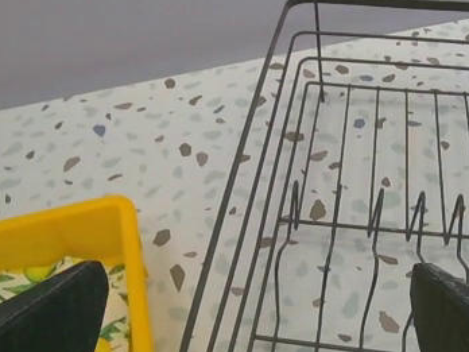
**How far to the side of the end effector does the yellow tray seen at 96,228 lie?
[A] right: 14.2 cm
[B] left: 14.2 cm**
[B] left: 14.2 cm

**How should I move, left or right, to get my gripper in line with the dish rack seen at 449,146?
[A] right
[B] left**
[A] right

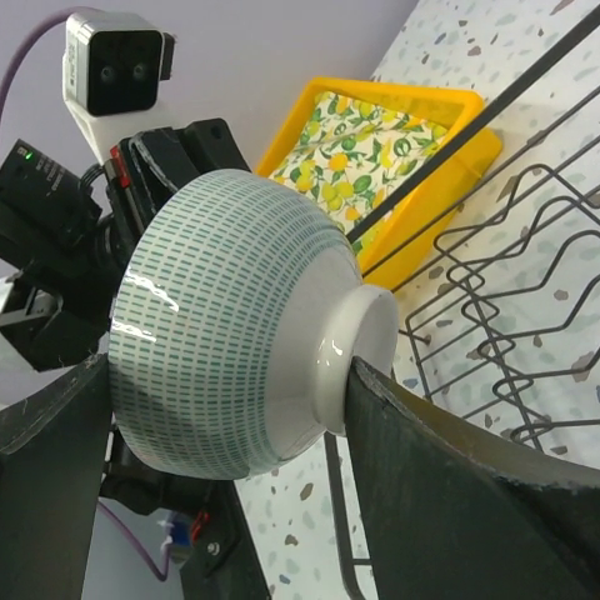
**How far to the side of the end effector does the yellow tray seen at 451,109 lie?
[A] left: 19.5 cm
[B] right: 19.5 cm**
[B] right: 19.5 cm

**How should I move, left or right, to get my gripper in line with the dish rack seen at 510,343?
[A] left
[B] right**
[B] right

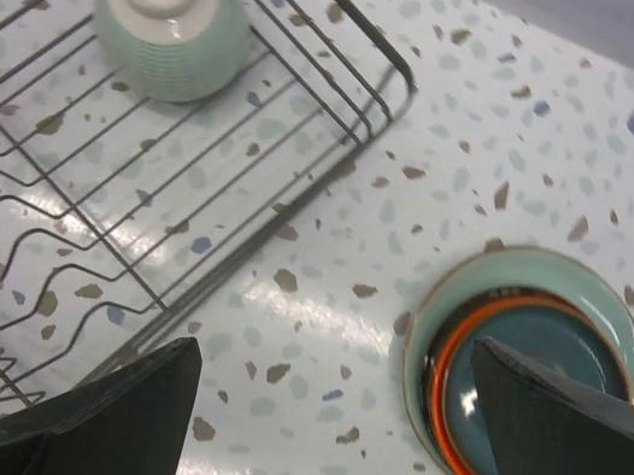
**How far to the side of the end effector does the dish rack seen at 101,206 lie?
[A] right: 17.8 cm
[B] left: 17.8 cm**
[B] left: 17.8 cm

